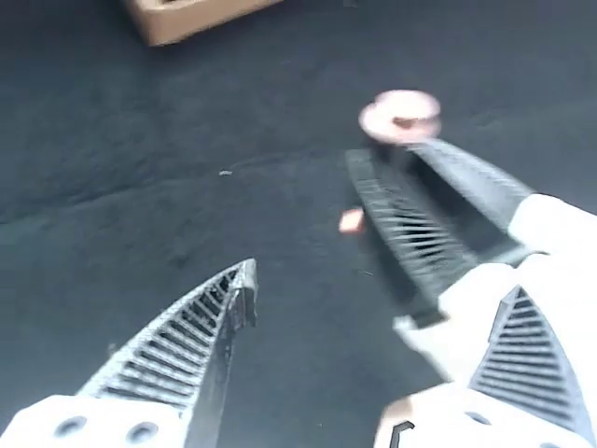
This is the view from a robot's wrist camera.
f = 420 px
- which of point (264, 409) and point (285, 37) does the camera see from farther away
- Point (285, 37).
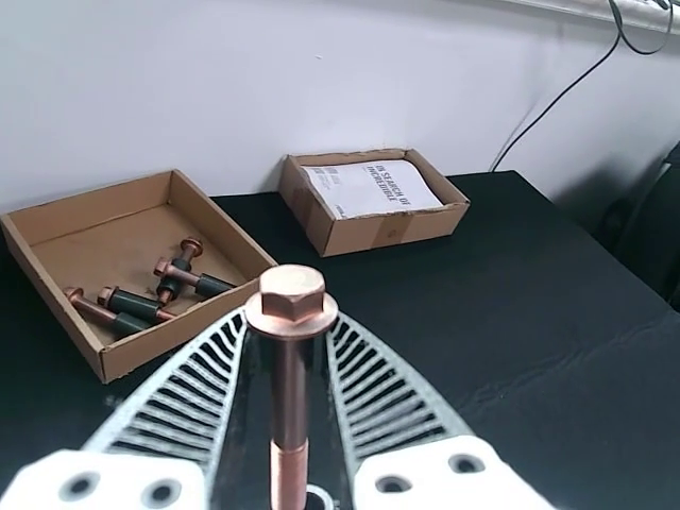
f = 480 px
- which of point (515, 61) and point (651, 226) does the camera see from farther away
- Point (651, 226).
